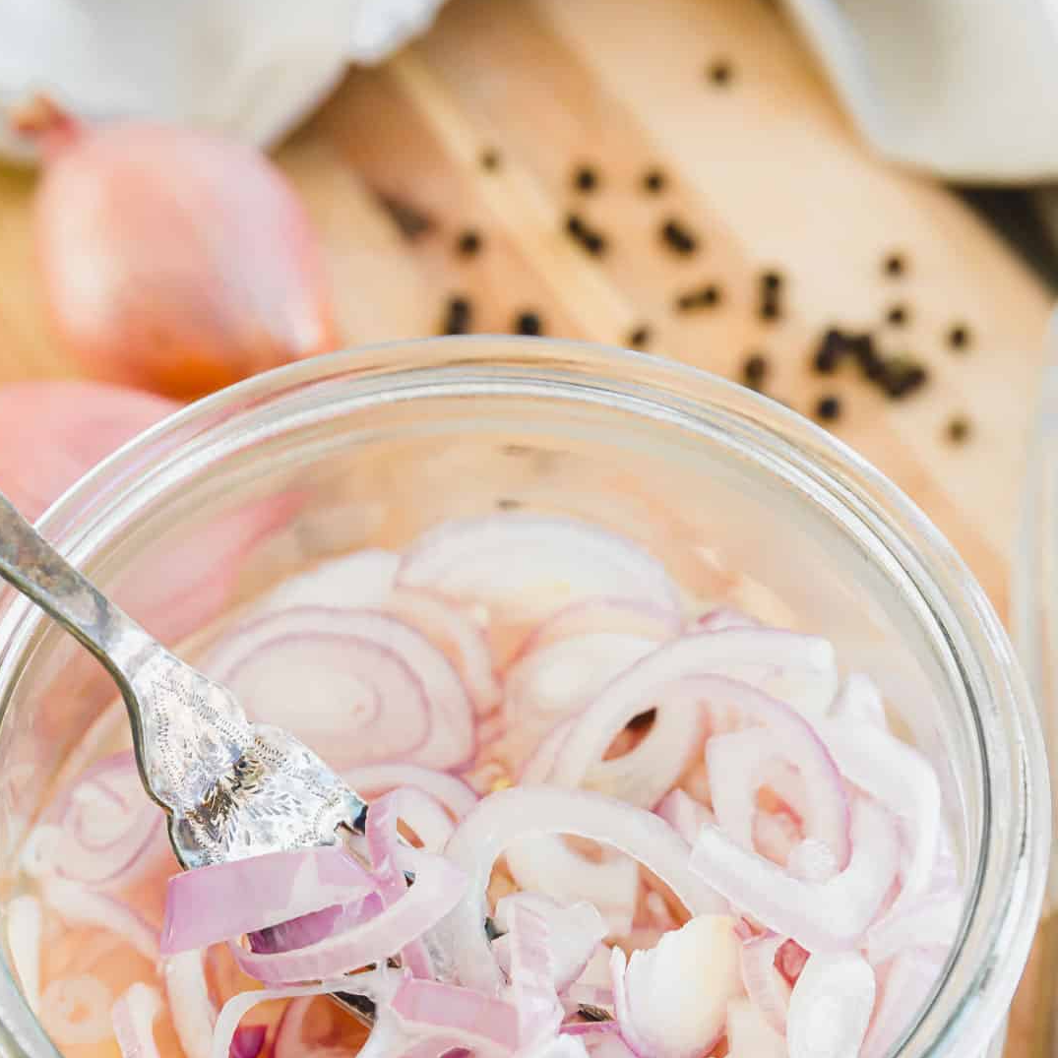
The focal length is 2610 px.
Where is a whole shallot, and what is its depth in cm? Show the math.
Pixel: (173, 253)
Edges: (18, 127), (319, 352)
Span in the image = √((319 - 18)² + (352 - 127)²) = 376 px
True span ≈ 5.0 cm
Depth = focal length · true span / span in the image = 2610 · 5.0 / 376 = 34.7 cm
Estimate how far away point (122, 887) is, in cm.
27.2
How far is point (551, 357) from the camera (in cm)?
27.0
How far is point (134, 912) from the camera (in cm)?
27.1
